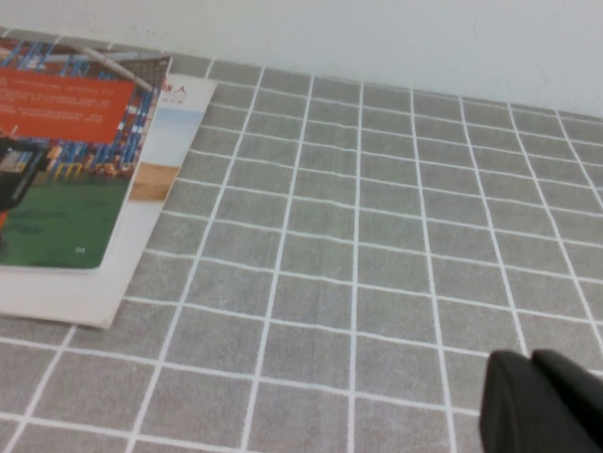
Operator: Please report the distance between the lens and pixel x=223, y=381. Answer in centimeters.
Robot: 27.4 centimeters.
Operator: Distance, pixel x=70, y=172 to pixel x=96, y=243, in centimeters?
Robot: 7.8 centimeters.
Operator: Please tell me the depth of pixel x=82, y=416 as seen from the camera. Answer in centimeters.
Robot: 25.1 centimeters.
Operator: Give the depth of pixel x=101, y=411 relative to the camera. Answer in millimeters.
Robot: 255 millimeters.
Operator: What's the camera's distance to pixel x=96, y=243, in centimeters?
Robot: 33.6 centimeters.
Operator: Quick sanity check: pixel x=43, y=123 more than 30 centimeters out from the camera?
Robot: Yes.
